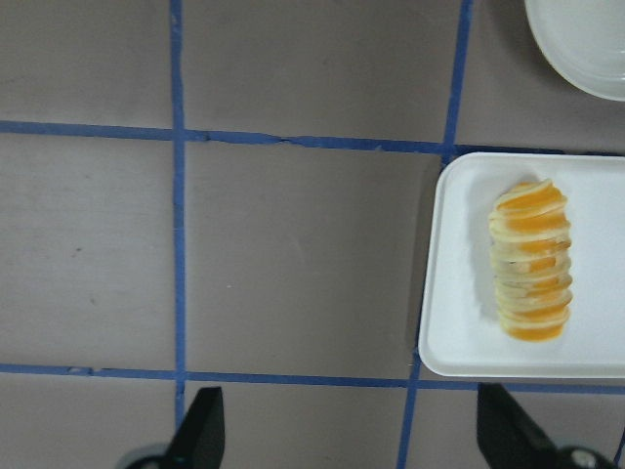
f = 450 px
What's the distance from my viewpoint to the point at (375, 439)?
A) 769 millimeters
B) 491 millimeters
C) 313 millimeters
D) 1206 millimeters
B) 491 millimeters

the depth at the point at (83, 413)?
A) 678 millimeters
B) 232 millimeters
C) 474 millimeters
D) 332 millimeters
C) 474 millimeters

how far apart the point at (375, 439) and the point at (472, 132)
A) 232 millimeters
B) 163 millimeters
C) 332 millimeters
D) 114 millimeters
C) 332 millimeters

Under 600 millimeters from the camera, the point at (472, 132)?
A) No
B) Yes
B) Yes

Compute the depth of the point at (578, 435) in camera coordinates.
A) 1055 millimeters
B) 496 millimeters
B) 496 millimeters

